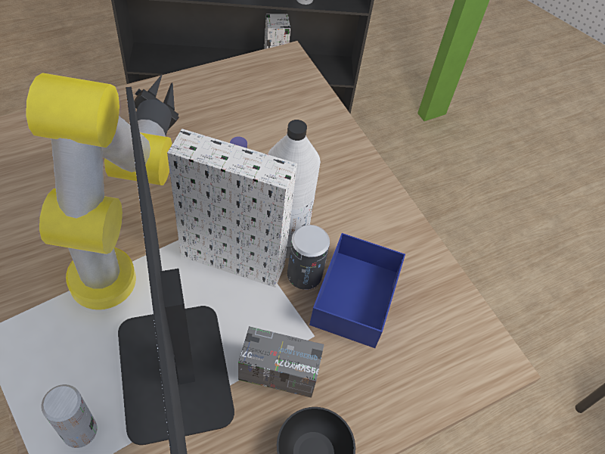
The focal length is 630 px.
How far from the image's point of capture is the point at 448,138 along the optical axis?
2519mm

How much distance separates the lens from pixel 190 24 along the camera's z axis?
7.102 ft

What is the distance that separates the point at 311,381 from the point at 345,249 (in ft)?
0.968

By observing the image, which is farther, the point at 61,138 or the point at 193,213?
the point at 193,213

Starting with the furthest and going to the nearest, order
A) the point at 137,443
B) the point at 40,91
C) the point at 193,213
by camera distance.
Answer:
the point at 193,213, the point at 137,443, the point at 40,91

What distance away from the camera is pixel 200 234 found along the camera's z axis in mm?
1087

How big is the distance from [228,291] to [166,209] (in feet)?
0.727

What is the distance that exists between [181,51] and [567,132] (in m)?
1.592

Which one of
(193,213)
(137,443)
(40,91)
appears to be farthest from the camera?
(193,213)

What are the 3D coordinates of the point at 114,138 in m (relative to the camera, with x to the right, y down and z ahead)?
(-0.283, -0.134, 0.943)

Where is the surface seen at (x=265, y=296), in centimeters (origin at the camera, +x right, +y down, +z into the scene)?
(-6.7, 12.6, 114.2)

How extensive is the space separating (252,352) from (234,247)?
19.2 cm

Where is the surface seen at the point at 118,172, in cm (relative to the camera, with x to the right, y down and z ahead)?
(-32.4, -9.6, 110.0)

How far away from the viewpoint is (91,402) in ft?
3.293

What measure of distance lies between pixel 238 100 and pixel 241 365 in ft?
2.193

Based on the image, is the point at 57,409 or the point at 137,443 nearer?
the point at 57,409

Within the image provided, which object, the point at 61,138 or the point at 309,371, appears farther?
the point at 309,371

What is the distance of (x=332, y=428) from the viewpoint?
99.9 cm

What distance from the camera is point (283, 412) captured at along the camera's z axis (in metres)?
1.023

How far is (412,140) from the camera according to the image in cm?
249.4

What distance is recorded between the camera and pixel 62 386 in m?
0.880

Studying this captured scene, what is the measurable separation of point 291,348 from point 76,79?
1.687ft

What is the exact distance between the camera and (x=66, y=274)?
1.133 m
